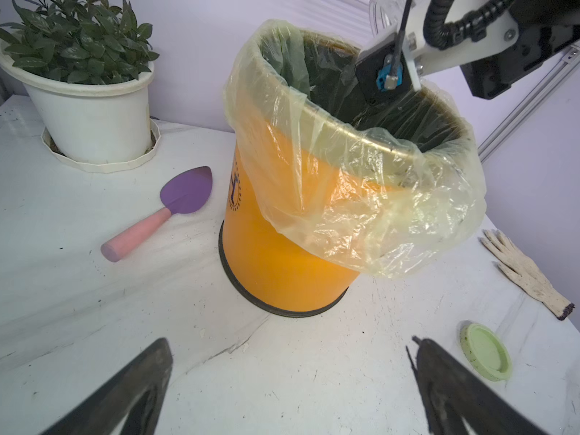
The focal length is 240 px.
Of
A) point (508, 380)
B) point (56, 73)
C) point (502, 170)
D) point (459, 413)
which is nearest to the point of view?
point (459, 413)

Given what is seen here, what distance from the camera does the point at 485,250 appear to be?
58.1 centimetres

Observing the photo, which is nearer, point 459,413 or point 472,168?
point 459,413

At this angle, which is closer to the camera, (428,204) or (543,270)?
(428,204)

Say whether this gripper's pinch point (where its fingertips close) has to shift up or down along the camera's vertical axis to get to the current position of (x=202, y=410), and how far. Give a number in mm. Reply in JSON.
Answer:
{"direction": "down", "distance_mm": 139}

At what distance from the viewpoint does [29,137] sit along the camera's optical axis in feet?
1.326

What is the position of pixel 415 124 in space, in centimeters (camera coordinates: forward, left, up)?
(29.0, -15.3, 10.6)

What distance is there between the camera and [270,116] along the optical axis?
173 millimetres

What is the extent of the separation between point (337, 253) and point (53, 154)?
1.491 feet

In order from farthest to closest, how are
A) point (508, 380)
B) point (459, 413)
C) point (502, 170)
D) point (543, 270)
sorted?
point (502, 170)
point (543, 270)
point (508, 380)
point (459, 413)

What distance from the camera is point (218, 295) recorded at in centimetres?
33.7

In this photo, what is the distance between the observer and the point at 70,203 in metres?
0.356

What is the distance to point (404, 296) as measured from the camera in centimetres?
42.5

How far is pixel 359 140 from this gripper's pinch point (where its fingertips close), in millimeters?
118

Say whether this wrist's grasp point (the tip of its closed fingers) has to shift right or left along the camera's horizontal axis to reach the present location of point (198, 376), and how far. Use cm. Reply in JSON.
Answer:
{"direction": "left", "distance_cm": 10.5}

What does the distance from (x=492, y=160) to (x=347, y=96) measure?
67.8 cm

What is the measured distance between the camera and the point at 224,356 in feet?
0.970

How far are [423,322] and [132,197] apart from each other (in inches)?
20.02

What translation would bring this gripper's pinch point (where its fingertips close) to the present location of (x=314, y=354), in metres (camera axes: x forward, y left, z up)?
(0.228, -0.029, -0.120)

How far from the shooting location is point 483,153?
2.451ft

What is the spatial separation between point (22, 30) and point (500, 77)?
1.665 ft

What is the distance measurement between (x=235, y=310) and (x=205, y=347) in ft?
0.173

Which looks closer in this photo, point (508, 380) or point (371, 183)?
point (371, 183)

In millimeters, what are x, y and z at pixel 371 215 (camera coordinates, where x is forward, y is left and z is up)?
(170, -57, 1)

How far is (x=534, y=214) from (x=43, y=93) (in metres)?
1.004

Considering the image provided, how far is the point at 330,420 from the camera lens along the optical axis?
285 mm

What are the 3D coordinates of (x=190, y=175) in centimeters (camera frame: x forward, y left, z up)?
(43.7, 17.6, 6.9)
